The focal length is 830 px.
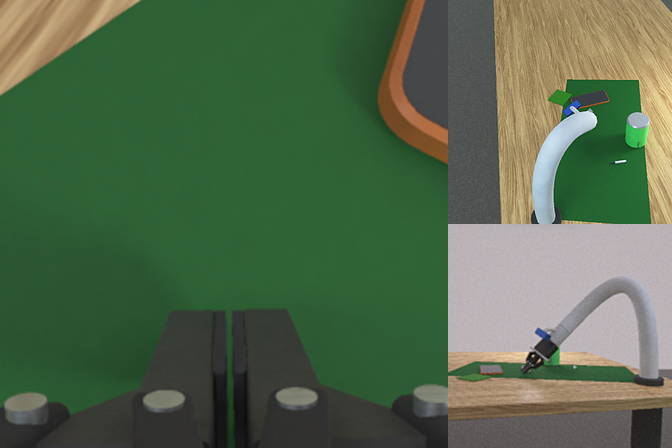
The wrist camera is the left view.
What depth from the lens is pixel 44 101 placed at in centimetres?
14.8

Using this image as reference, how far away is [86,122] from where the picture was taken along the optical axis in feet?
0.489

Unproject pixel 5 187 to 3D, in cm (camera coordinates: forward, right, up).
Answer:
(13.8, -3.6, 0.6)

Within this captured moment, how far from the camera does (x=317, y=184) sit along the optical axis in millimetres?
159

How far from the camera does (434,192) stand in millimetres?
167

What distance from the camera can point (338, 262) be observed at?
0.152 metres

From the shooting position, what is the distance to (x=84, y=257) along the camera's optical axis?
5.39 inches

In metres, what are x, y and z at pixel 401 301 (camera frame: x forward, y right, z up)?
(0.153, 0.033, -0.014)

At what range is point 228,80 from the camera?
163 millimetres

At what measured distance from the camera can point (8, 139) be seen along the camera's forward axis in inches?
5.61

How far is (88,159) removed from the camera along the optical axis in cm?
14.6

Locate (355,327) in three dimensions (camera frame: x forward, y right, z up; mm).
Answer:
(147, 23, -19)
